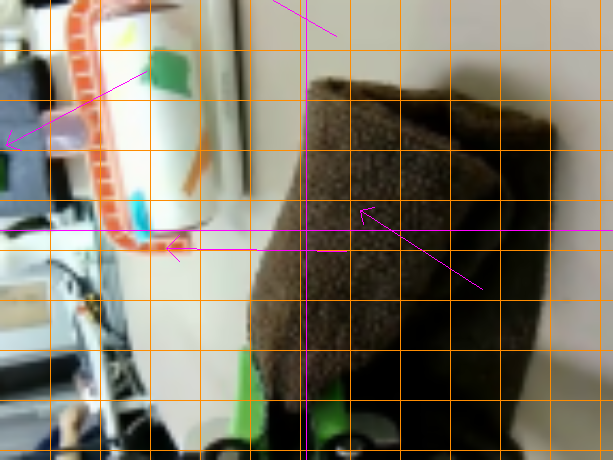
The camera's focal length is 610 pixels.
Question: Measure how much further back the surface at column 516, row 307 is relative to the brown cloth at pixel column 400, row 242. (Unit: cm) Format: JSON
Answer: {"result_cm": 3.1}

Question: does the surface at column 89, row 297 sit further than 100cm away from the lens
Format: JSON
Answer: {"result": true}

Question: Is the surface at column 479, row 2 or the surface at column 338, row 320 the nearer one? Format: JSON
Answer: {"result": "surface at column 338, row 320"}

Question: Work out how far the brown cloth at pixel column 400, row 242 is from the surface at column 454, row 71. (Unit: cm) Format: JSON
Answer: {"result_cm": 7.0}

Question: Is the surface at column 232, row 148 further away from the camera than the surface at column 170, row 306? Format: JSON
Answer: {"result": false}

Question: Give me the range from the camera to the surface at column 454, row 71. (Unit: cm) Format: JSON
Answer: {"result_cm": 15.9}

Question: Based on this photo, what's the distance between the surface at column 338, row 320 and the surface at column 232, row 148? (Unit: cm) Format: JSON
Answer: {"result_cm": 19.1}

